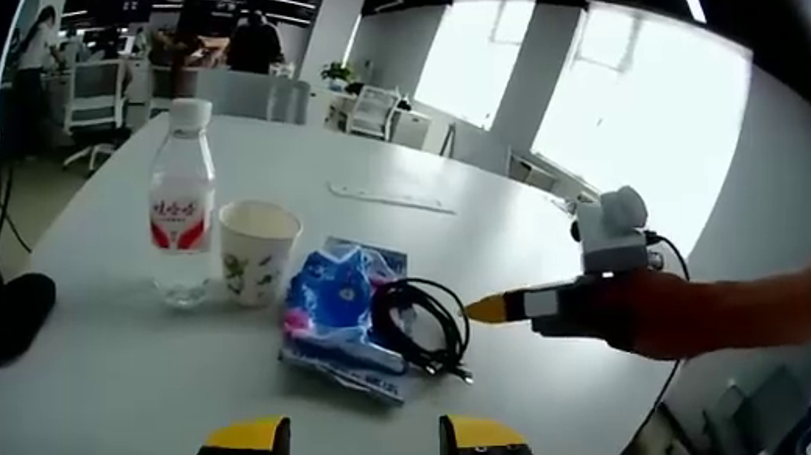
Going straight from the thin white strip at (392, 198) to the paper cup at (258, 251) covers 44 centimetres.
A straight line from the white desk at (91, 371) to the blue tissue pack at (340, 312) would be 22 centimetres long.
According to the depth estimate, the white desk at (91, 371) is 17 centimetres from the camera.
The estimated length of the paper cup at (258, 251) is 10 centimetres.
